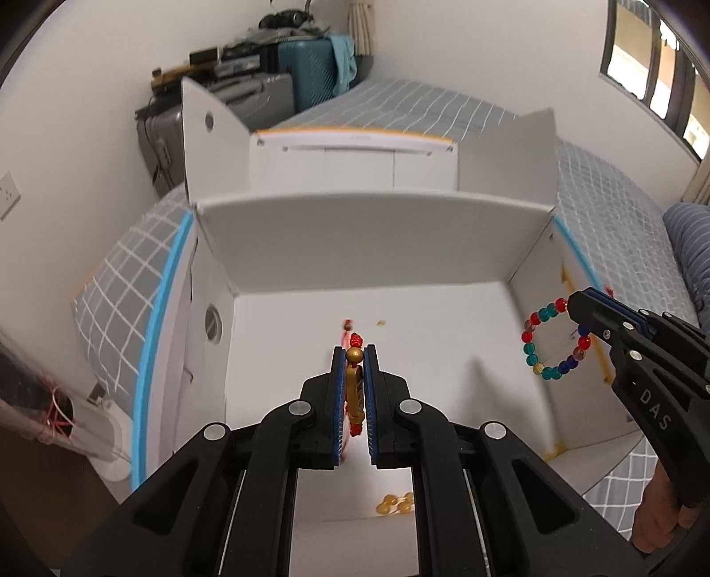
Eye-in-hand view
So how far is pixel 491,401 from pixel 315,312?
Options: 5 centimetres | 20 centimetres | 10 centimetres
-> 20 centimetres
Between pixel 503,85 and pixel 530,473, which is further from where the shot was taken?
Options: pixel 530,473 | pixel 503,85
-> pixel 503,85
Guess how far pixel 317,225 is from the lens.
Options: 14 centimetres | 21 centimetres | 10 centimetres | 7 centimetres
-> 21 centimetres
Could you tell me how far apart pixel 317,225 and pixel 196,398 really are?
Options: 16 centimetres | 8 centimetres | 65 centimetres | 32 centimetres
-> 16 centimetres
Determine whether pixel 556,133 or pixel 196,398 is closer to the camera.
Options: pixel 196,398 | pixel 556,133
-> pixel 196,398
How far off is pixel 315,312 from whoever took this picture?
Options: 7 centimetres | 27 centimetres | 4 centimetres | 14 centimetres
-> 27 centimetres
